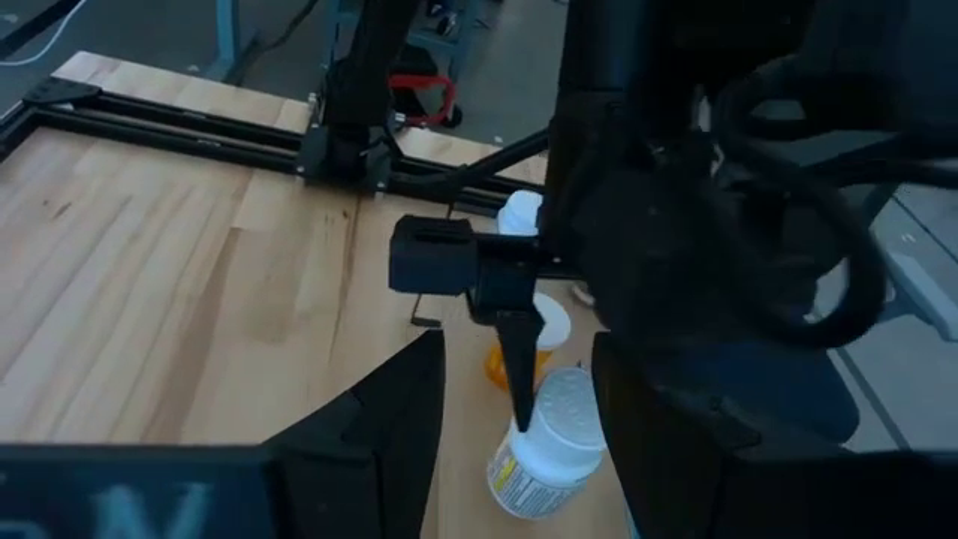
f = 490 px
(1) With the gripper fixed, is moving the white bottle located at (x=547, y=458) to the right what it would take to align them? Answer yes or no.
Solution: no
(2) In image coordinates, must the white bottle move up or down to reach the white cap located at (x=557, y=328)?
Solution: up
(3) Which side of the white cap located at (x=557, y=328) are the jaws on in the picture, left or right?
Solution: left
